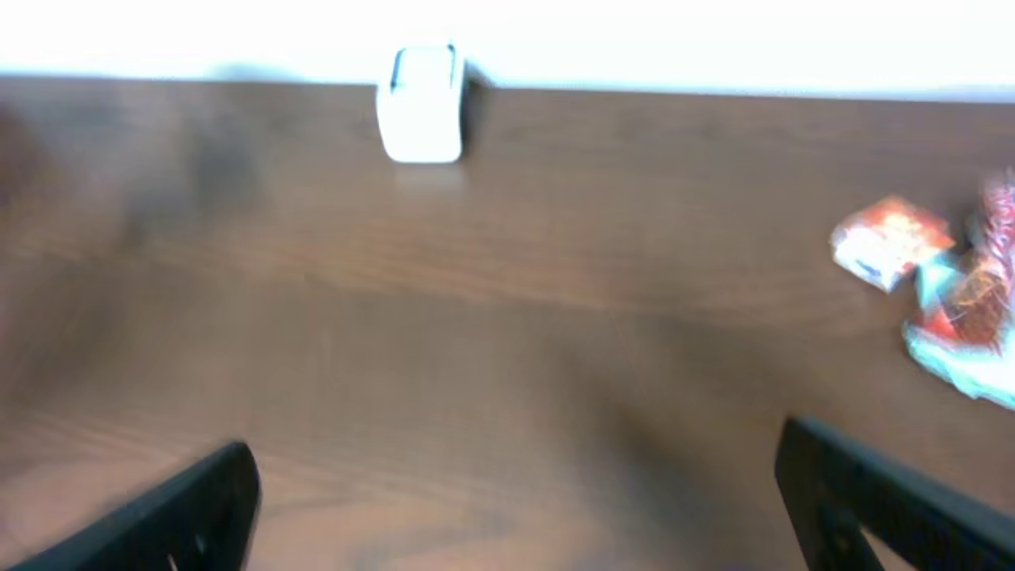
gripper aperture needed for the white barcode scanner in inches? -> 3.7 in
